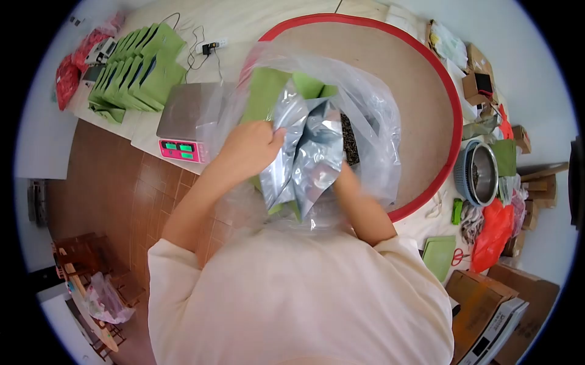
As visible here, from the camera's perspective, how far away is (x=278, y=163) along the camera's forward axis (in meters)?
0.292

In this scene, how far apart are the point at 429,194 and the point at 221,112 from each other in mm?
707

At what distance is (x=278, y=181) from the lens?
292mm

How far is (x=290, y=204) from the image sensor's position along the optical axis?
0.288 metres

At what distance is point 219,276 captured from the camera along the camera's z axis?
20.6cm

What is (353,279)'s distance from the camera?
200mm

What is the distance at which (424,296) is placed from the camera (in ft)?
0.514

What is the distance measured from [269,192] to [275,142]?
0.076m

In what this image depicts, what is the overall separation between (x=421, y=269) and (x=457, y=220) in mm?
728

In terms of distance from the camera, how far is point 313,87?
0.224 m

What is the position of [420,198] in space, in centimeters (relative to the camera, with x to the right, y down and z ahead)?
(44.5, 5.6, 58.1)

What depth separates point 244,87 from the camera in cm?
36.1

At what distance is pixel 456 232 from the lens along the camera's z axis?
0.653 metres

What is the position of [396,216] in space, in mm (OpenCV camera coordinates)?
(343, 117, 589)

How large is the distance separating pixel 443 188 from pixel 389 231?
0.599m

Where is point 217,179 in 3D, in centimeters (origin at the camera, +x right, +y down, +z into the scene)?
(-10.1, -0.6, 21.9)

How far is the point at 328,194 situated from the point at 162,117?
65.5 cm
